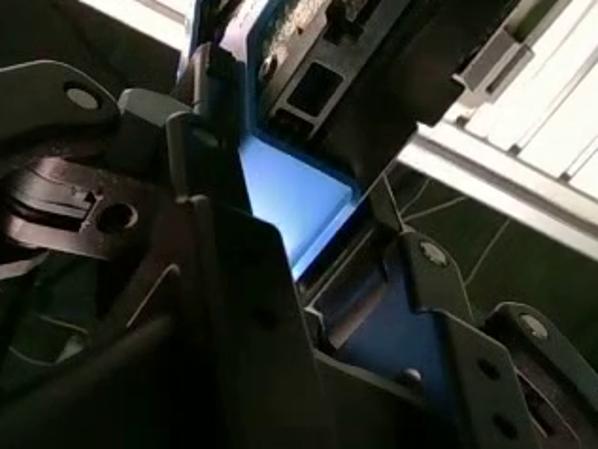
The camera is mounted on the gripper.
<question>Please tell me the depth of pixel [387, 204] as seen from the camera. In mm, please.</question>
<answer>roughly 142 mm</answer>
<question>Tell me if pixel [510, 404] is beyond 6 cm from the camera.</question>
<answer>yes</answer>
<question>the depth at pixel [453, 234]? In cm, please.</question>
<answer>roughly 156.8 cm</answer>
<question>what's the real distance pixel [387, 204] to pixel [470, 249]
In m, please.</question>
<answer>roughly 1.490 m</answer>
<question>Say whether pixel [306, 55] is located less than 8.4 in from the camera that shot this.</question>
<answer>yes</answer>
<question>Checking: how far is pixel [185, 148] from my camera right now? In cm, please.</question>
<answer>roughly 11.1 cm</answer>
